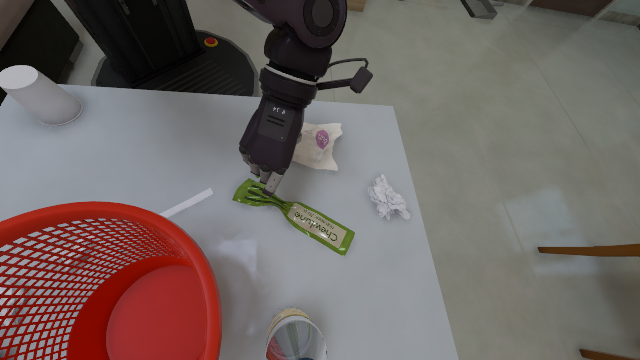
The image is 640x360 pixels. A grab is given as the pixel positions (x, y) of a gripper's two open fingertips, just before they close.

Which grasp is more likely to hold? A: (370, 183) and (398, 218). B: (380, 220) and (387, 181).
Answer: A

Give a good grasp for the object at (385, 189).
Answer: [[370, 205], [399, 192]]

